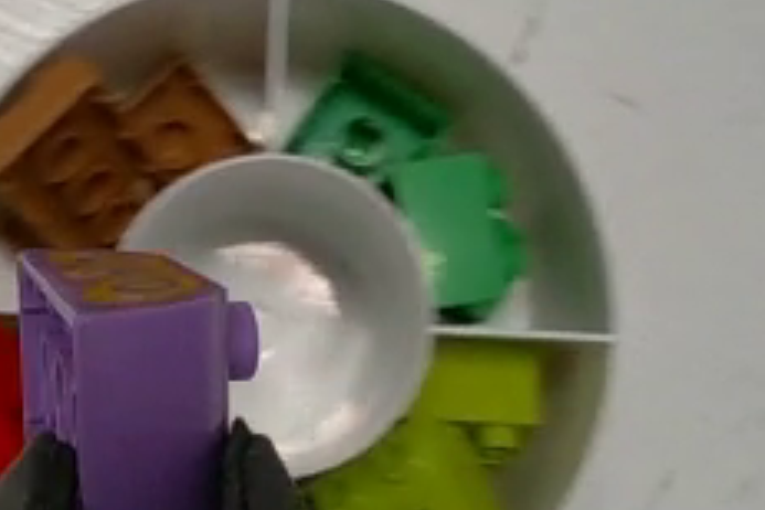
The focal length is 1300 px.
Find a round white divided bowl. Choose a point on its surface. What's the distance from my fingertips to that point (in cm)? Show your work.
Where the fingertips would meet: at (154, 465), depth ≈ 14.9 cm
Round white divided bowl: at (286, 233), depth ≈ 25.6 cm
Forward = object depth - fingertip depth = 25.6 - 14.9 = 10.7 cm
Right of the fingertips ≈ 2.1 cm
Down from the fingertips ≈ -3.4 cm
Total distance = sqrt(forward^2 + right^2 + down^2) = sqrt(10.7^2 + 2.1^2 + (-3.4)^2) = 11.4 cm
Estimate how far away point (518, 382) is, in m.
0.29
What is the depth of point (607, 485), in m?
0.36
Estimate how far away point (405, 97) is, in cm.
30.8
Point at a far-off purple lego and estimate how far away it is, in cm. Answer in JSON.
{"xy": [130, 342], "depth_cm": 13.7}
